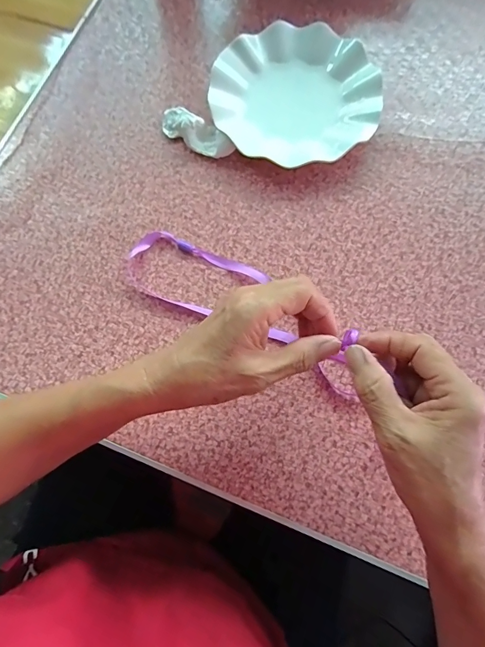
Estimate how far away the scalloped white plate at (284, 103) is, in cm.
43.1
